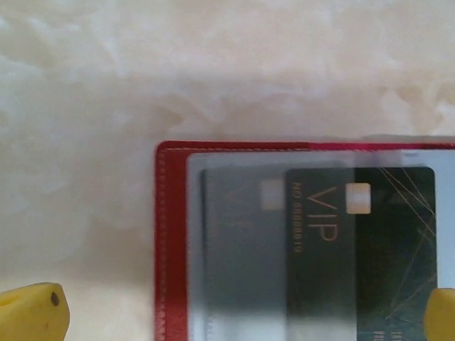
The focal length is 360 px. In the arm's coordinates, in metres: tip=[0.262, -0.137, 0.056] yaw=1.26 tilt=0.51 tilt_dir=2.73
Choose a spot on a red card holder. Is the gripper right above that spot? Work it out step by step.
Red card holder: at (171, 311)
Spot straight below the gripper: (240, 272)
Error right in the image ≈ -0.026 m
Error up in the image ≈ -0.016 m
Image right, in the arm's axes = (cos(yaw), sin(yaw)) = (cos(1.26), sin(1.26)) = (0.306, 0.952)
Image up, in the arm's axes = (-sin(yaw), cos(yaw)) = (-0.952, 0.306)
Move = error right × image right + error up × image up = -0.026 × (0.306, 0.952) + (-0.016) × (-0.952, 0.306) = (0.007, -0.030) m
New position = tip + move = (0.262, -0.137) + (0.007, -0.030) = (0.269, -0.167) m
Distance to move = √(0.007² + (-0.030)²) = 0.031 m
Lined up (within 0.02 m)? 0.031 ≥ 0.02, so no
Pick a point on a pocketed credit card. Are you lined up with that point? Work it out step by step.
Pocketed credit card: at (362, 242)
Spot straight below the gripper: (240, 272)
Error right in the image ≈ 0.044 m
Error up in the image ≈ 0.011 m
Image right, in the arm's axes = (cos(yaw), sin(yaw)) = (cos(1.26), sin(1.26)) = (0.306, 0.952)
Image up, in the arm's axes = (-sin(yaw), cos(yaw)) = (-0.952, 0.306)
Move = error right × image right + error up × image up = 0.044 × (0.306, 0.952) + 0.011 × (-0.952, 0.306) = (0.003, 0.045) m
New position = tip + move = (0.262, -0.137) + (0.003, 0.045) = (0.265, -0.092) m
Distance to move = √(0.003² + 0.045²) = 0.045 m
Lined up (within 0.02 m)? 0.045 ≥ 0.02, so no
